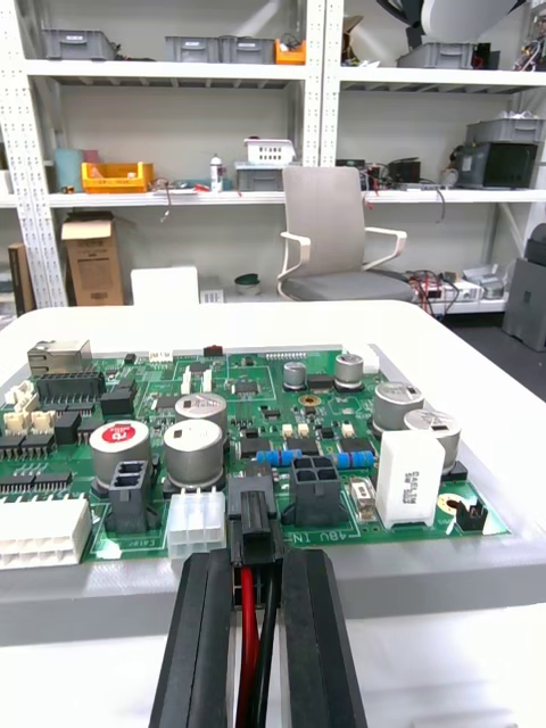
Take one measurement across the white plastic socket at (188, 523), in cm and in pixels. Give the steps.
True size ≈ 1.5 cm
Edges: (167, 525), (226, 522)
Apparent size = √((226 − 167)² + (525 − 522)²) = 59 px
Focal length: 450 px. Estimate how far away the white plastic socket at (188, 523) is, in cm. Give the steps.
Distance = focal length × true size / apparent size = 450 × 1.5 / 59 = 11.4 cm
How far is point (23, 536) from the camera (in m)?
0.11
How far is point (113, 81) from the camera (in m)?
2.20
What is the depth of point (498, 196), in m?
2.49
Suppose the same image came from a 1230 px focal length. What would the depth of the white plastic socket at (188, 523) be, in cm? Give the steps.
Distance = focal length × true size / apparent size = 1230 × 1.5 / 59 = 31.3 cm
